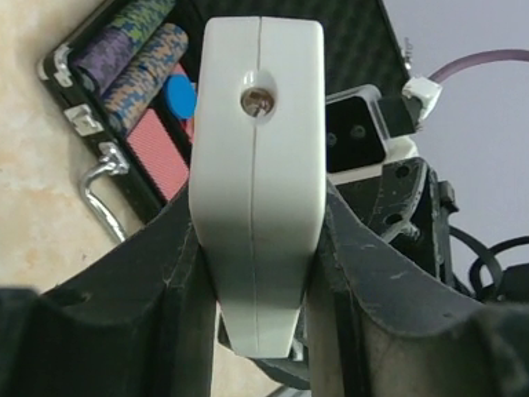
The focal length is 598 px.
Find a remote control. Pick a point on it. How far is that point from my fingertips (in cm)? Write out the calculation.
Where the fingertips would meet: pixel (258, 188), depth ≈ 14.9 cm
Remote control: pixel (262, 138), depth ≈ 9.3 cm
Ahead = object depth − fingertip depth = 9.3 − 14.9 = -5.6 cm
Right of the fingertips ≈ 0.1 cm
Down from the fingertips ≈ -1.5 cm
Straight-line distance = √(ahead² + right² + down²) = √((-5.6)² + 0.1² + (-1.5)²) = 5.8 cm
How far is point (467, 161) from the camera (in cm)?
87.6
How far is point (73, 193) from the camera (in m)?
0.515
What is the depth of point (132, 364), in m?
0.061
